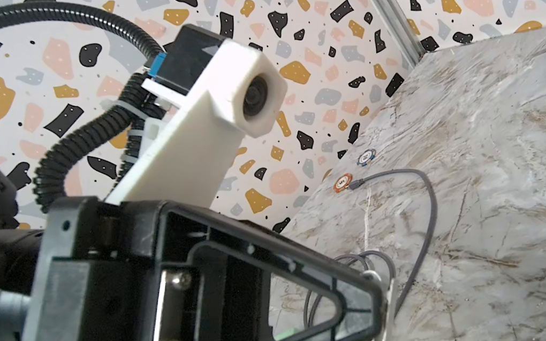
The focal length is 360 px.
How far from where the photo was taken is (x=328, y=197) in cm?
63.2

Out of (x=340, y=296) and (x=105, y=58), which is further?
(x=105, y=58)

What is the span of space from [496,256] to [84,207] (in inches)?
12.88

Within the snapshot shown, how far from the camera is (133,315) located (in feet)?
0.411

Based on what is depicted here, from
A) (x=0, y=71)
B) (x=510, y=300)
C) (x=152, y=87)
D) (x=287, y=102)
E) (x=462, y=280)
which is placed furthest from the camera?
(x=287, y=102)

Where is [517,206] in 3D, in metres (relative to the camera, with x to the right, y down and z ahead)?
(0.248, 0.034, 0.319)

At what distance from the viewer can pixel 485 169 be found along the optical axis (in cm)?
38.8

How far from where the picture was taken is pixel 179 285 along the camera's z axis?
124 mm

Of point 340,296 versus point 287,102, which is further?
point 287,102

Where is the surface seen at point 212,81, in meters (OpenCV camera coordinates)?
(-0.023, -0.034, 0.159)

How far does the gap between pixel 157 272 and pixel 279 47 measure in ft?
2.157

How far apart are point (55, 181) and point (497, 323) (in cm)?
30.8

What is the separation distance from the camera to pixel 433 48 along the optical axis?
2.516ft

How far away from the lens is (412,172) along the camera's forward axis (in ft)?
1.615

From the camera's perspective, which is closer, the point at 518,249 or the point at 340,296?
the point at 340,296

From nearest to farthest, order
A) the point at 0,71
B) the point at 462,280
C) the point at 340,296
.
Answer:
the point at 340,296
the point at 462,280
the point at 0,71

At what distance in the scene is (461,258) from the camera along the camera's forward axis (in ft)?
1.092

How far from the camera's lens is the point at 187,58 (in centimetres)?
17.0

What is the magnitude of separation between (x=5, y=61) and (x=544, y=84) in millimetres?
753

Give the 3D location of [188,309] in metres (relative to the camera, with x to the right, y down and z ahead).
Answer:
(-0.026, 0.044, 0.128)

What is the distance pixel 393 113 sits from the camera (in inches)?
26.26

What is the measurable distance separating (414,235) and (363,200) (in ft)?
0.477

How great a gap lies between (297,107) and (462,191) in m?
0.420
